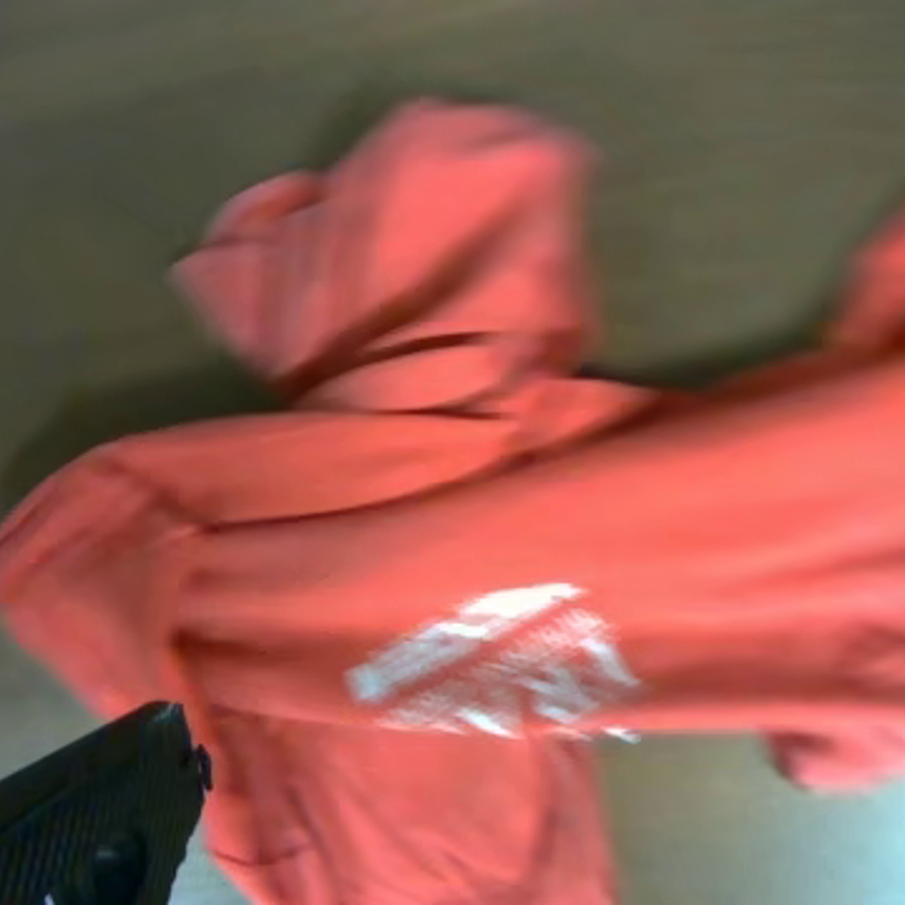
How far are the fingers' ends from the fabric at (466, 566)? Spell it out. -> Twenty-four centimetres.
